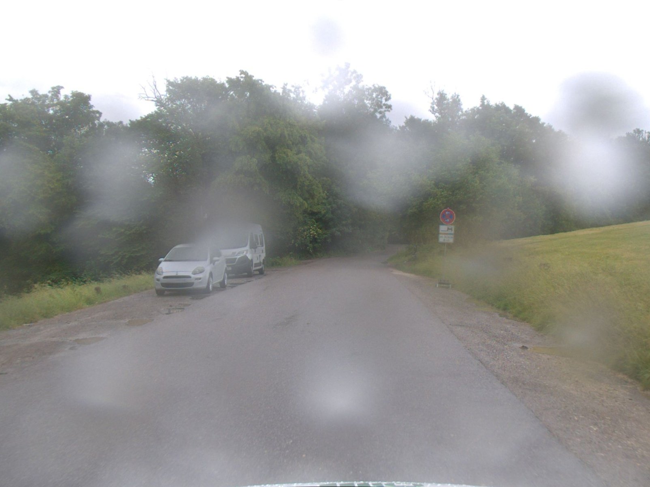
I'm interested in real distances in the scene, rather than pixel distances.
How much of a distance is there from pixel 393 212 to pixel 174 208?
1710cm

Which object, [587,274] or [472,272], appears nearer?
[587,274]

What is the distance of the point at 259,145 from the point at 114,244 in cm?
1290

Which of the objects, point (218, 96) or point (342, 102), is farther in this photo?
point (342, 102)

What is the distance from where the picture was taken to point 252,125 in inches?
1846

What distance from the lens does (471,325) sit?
12.3m

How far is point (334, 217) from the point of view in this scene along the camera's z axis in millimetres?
65314

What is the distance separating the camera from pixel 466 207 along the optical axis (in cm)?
3775

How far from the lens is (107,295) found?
19497 mm

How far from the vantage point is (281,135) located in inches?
1898

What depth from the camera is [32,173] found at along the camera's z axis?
48212 mm

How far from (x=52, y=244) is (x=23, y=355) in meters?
43.8

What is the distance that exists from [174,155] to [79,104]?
1336cm

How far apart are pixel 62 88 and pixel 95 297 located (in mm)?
45337

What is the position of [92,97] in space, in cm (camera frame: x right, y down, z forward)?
(-1991, -1192, 5641)

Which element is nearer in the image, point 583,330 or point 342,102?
point 583,330

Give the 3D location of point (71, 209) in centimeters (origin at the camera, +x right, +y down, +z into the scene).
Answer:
(-1910, -245, 4986)

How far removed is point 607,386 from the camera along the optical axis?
768 cm

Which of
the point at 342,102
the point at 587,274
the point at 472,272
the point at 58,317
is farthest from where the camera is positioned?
the point at 342,102

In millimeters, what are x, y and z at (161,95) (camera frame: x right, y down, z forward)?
(-12218, -10492, 49117)

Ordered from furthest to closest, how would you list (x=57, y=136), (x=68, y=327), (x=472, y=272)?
(x=57, y=136) → (x=472, y=272) → (x=68, y=327)

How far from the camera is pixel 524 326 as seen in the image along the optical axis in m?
13.1

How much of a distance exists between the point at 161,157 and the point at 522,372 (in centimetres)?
4688
